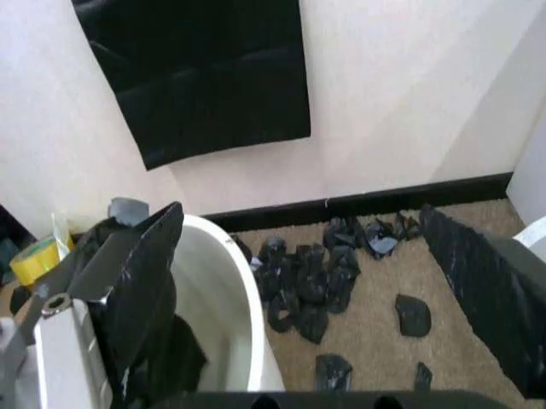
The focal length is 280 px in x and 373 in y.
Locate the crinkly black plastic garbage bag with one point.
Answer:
[136,282]

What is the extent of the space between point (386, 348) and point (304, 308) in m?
0.154

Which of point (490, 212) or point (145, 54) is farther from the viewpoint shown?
point (490, 212)

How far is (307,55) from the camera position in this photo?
423mm

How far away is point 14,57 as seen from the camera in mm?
455

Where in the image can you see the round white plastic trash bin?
[226,316]

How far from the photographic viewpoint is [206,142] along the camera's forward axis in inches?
19.10

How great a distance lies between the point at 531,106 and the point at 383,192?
0.254 metres

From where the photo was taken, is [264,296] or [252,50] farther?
[264,296]

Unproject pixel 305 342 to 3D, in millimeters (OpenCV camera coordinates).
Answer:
(68, 193, 518)

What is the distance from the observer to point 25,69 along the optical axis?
46.6 cm

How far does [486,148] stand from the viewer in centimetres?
50.5

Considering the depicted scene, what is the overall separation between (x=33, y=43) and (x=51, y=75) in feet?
0.132

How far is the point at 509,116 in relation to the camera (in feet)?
1.525

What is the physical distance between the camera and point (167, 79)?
0.429 metres

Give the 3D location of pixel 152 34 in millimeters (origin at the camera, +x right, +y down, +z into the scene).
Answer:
(-167, -184, 394)

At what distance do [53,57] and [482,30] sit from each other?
2.167 feet

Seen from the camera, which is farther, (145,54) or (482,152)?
(482,152)

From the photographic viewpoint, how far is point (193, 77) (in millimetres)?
424
